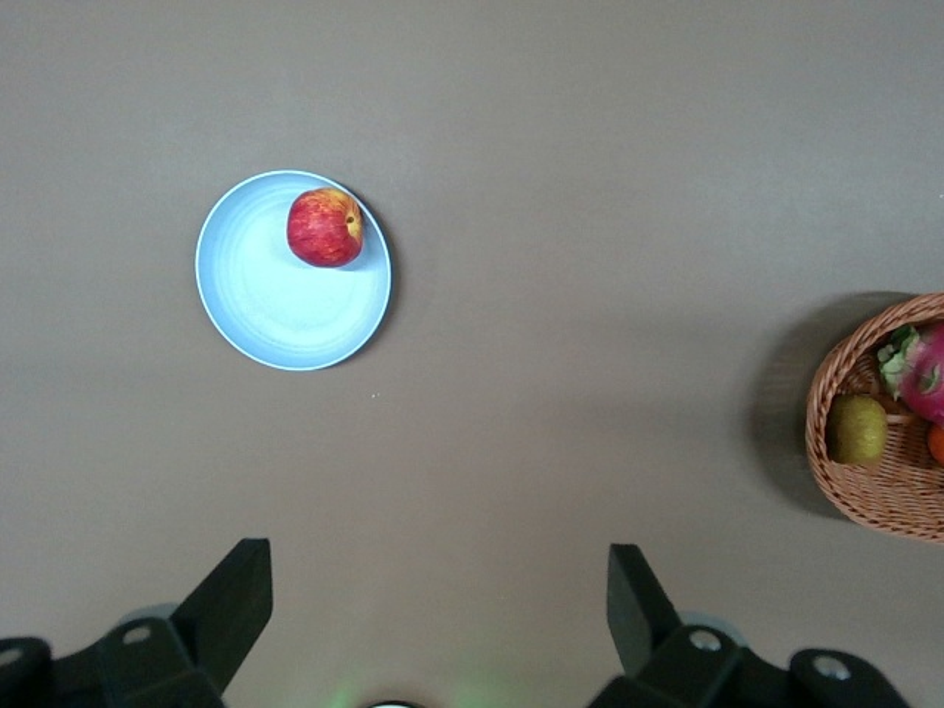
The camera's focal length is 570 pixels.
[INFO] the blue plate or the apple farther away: the blue plate
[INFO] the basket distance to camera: 583 mm
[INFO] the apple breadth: 69 mm
